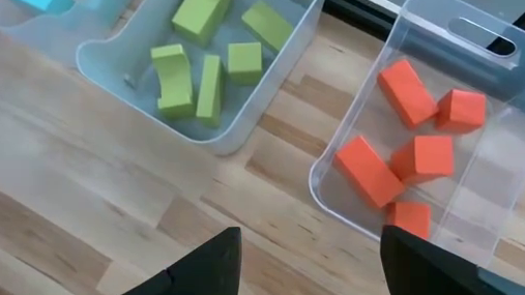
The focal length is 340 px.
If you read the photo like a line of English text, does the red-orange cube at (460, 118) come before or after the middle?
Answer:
after
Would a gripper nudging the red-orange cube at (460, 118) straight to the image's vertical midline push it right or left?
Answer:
left
